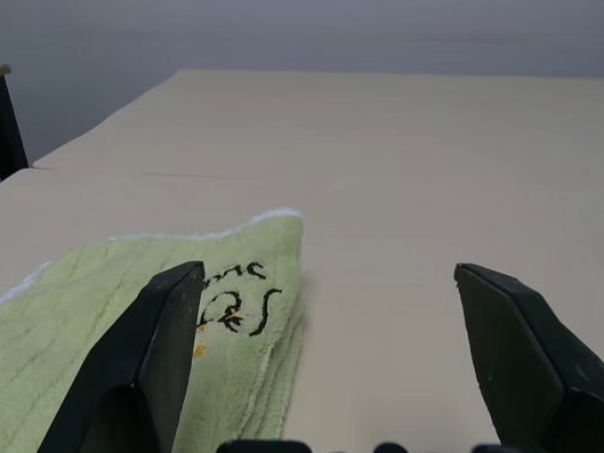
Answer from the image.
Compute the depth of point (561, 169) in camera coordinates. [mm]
roughly 475 mm

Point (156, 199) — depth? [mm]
roughly 396 mm

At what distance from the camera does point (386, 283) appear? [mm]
roughly 292 mm

